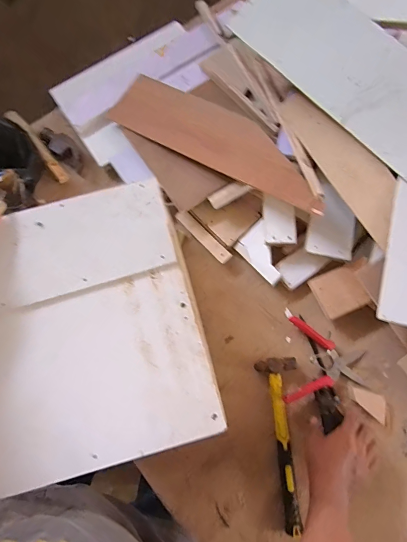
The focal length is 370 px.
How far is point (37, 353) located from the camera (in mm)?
423

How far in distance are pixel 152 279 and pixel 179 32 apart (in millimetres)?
740

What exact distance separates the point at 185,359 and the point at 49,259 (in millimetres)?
197

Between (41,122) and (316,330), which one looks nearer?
(316,330)

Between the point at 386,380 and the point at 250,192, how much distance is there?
442 mm

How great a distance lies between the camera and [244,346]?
27.57 inches

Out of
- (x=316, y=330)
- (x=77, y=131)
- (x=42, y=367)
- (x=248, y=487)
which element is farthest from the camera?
(x=77, y=131)

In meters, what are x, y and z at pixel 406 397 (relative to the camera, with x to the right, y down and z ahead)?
(0.370, 0.230, 0.667)

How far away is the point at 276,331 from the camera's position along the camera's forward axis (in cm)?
71.4

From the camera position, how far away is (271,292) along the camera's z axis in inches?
28.61

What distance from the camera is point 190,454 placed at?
2.164ft

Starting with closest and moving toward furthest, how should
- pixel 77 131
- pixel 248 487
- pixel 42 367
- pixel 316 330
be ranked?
pixel 42 367, pixel 248 487, pixel 316 330, pixel 77 131

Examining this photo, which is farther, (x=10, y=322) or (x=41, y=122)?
(x=41, y=122)

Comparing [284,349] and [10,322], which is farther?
[284,349]

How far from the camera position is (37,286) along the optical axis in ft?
1.388

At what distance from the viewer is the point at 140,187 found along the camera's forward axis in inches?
16.86

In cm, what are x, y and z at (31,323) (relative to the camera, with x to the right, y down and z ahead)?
(-19.9, 6.1, 42.4)

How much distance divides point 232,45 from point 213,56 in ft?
0.155

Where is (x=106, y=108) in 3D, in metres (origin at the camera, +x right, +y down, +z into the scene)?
(-0.222, -0.371, 0.837)

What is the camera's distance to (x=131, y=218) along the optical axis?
0.431 metres

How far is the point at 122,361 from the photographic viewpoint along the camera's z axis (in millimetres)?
422

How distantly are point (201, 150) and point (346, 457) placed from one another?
0.613 meters

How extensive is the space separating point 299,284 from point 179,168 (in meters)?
0.340
